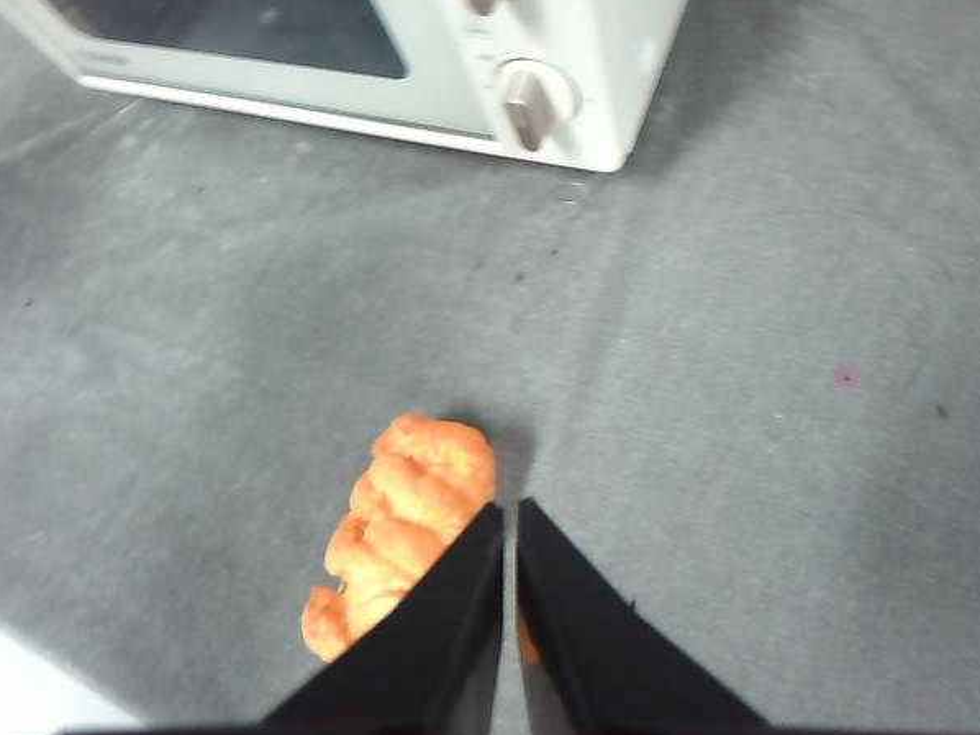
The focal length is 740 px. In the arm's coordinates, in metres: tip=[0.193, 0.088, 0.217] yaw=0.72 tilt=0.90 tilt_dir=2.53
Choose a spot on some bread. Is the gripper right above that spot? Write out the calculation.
Bread: pixel (399, 531)
Spot straight below the gripper: (645, 653)
Error right in the image ≈ -0.090 m
Error up in the image ≈ 0.043 m
Image right, in the arm's axes = (cos(yaw), sin(yaw)) = (cos(0.72), sin(0.72)) = (0.752, 0.659)
Image up, in the arm's axes = (-sin(yaw), cos(yaw)) = (-0.659, 0.752)
Move = error right * image right + error up * image up = -0.090 * (0.752, 0.659) + 0.043 * (-0.659, 0.752) = (-0.096, -0.027) m
Target = tip + move = (0.193, 0.088) + (-0.096, -0.027) = (0.097, 0.061) m
Distance to move = sqrt((-0.096)^2 + (-0.027)^2) = 0.100 m
Lined up (within 0.02 m)? 0.100 >= 0.02, so no
